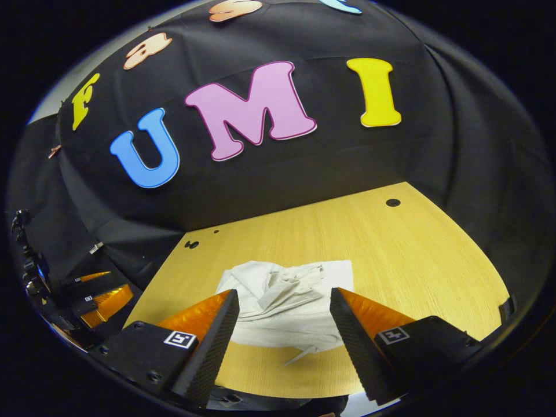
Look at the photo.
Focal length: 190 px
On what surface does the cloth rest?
A light wooden tabletop.

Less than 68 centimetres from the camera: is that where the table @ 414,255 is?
Yes.

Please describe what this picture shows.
A fisheye view shows a two-fingered gripper facing a crumpled white cloth on a light wooden table, with large colourful letters on a black fabric backdrop behind it.

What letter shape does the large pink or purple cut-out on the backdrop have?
It is shaped like the letter M.

